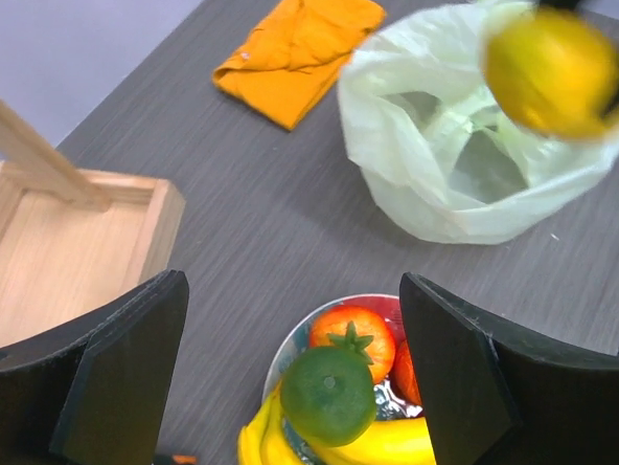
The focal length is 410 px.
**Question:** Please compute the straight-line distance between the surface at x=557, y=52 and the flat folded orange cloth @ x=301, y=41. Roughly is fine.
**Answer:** About 0.45 meters.

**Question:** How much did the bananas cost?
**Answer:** Can't tell from the photo.

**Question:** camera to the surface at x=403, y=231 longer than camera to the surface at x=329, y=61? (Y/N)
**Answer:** N.

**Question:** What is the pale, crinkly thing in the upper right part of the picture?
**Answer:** It is an open, thin plastic bag in a pale whitish-green colour.

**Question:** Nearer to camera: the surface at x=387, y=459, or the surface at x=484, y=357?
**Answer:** The surface at x=484, y=357, by the look of it.

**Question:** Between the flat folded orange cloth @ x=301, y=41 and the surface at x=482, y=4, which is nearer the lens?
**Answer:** The surface at x=482, y=4, I think.

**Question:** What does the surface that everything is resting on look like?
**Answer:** It is a dark grey surface with a faint wood-grain look.

